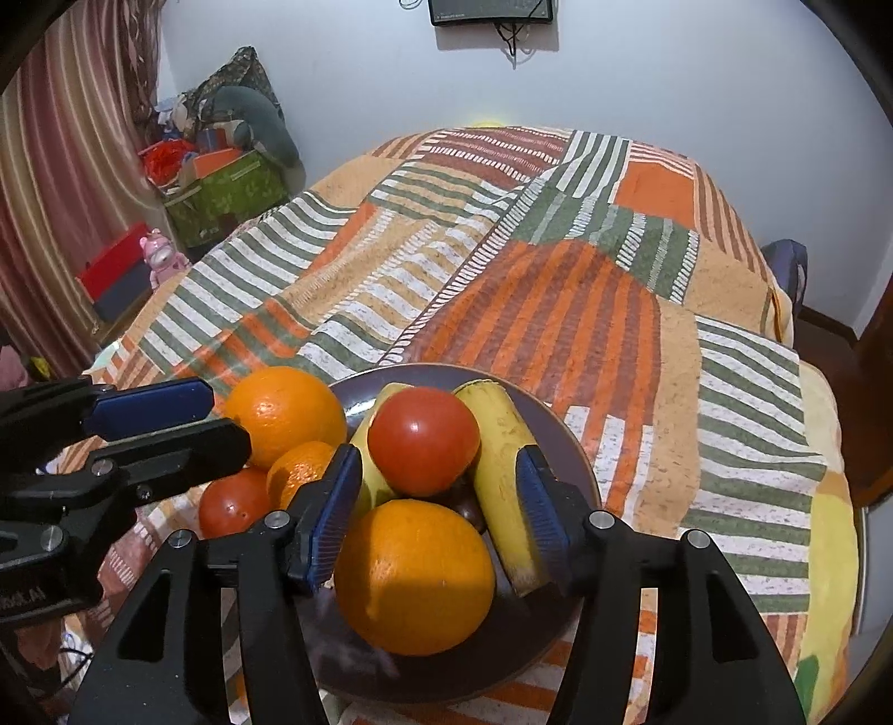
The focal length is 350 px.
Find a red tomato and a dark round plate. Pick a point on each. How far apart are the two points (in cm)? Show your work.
Red tomato: pixel (423, 431), depth ≈ 12.7 cm
Dark round plate: pixel (519, 630), depth ≈ 11.1 cm
Difference in the image plane ≈ 9.5 cm
Depth difference = 12.7 - 11.1 = 1.6 cm
Straight-line distance = sqrt(difference in the image plane^2 + depth difference^2) = sqrt(9.5^2 + 1.6^2) = 9.6 cm
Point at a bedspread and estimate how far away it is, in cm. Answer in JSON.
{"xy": [584, 267], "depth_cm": 27.8}
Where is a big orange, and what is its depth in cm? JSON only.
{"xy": [413, 570], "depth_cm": 10.0}
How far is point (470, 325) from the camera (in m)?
0.251
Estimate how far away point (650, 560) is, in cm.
6.2
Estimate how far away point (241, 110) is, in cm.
95.7
